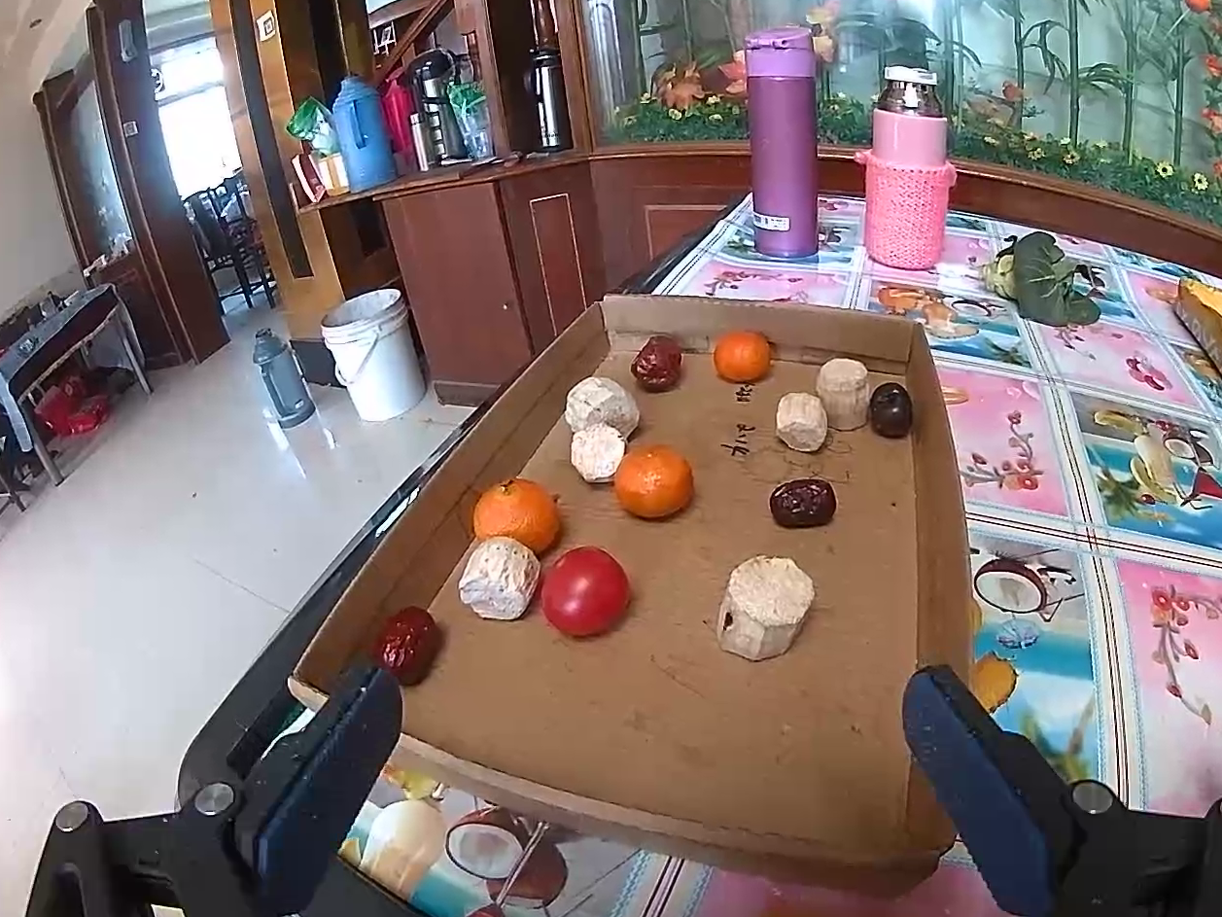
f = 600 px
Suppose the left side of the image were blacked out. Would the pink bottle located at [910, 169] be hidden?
No.
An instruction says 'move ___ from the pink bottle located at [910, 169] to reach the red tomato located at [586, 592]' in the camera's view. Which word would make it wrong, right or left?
Right.
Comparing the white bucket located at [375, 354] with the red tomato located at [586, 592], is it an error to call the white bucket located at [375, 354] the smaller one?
Yes.
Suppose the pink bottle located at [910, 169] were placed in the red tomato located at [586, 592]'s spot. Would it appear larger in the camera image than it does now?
Yes.
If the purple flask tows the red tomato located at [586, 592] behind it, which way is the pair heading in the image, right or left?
Right.
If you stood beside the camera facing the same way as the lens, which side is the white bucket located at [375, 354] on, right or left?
Left.
